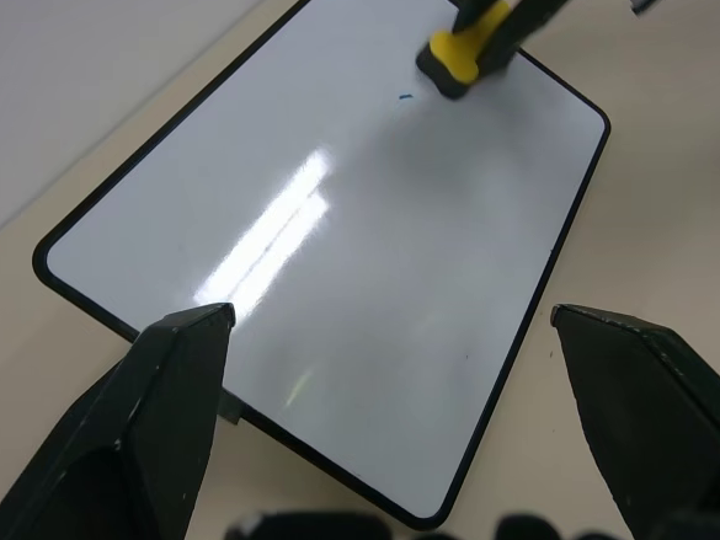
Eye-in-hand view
real distance the point at (35, 492) to the eraser at (467, 55) (cm): 26.4
farther from camera (the point at (449, 123) vs the point at (35, 492)): point at (449, 123)
the eraser at (467, 55) z-depth (cm): 25.7
distance from camera to the point at (171, 362) (cm): 7.0
estimated depth of the point at (462, 336) (cm): 22.9
the point at (630, 358) camera range (cm): 7.8
depth to the point at (675, 421) (cm): 6.7
lens-to-point at (511, 265) distance (cm): 25.2
